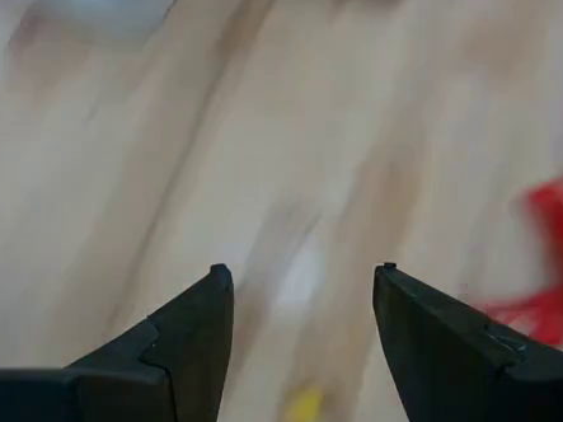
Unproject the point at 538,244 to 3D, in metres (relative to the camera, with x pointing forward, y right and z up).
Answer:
(0.272, 0.167, -0.022)

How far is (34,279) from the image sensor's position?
0.211 meters

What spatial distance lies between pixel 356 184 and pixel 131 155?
0.134 meters

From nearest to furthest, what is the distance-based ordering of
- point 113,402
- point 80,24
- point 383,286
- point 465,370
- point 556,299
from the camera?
point 113,402
point 465,370
point 383,286
point 80,24
point 556,299

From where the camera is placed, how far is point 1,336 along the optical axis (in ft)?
0.666

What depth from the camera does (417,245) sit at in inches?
10.08

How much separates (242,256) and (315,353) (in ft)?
0.227

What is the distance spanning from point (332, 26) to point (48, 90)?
0.589 ft

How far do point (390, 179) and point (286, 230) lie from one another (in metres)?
0.075

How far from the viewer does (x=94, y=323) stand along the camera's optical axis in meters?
0.213

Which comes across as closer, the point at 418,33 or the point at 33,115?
the point at 33,115

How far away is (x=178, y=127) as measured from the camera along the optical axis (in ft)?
0.787

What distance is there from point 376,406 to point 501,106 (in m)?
0.213

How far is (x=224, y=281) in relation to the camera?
0.316 feet

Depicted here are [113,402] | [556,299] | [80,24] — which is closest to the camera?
[113,402]

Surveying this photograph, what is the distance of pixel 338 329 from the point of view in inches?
9.35

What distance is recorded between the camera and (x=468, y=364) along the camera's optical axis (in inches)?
2.58

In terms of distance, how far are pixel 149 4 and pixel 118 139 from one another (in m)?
0.080

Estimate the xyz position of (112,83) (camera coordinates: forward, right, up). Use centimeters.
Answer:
(23.7, -9.9, 7.5)

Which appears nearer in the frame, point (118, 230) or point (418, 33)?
point (118, 230)

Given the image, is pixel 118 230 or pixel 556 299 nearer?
pixel 118 230

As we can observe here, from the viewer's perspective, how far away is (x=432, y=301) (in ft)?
0.275

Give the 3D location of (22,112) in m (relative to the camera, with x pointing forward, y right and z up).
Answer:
(0.224, -0.145, 0.055)
